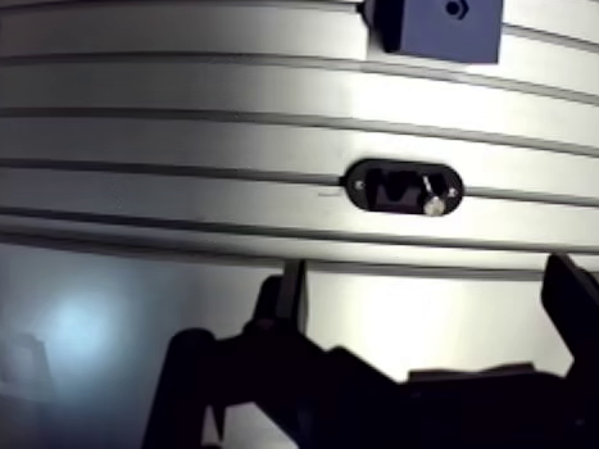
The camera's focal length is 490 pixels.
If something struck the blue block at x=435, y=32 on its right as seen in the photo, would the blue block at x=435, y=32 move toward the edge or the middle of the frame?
The middle
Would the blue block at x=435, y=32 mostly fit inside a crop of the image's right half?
Yes
